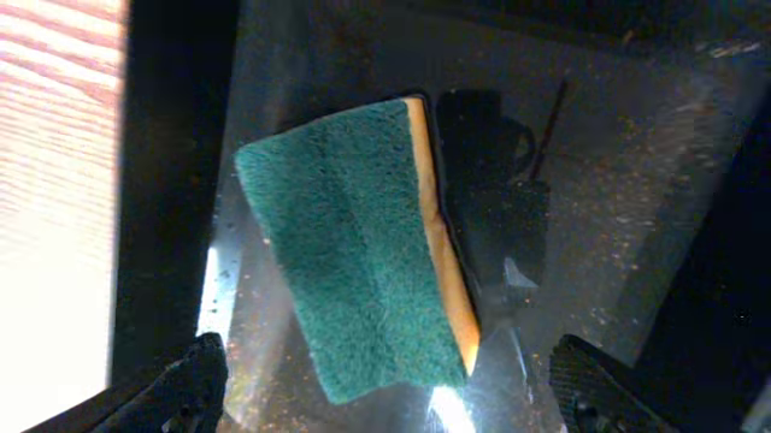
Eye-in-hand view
distance left right from fingers to the sponge near [339, 179]?
=> left 1.3 cm
In the wrist-mounted camera's frame, is an up or a down shift needed to point at the sponge near [339, 179]?
1. down
2. up
=> 2
The sponge near [339, 179] — how far ahead of the fingertips along the approach axis?
1. 6.1 cm
2. 3.4 cm
=> 2
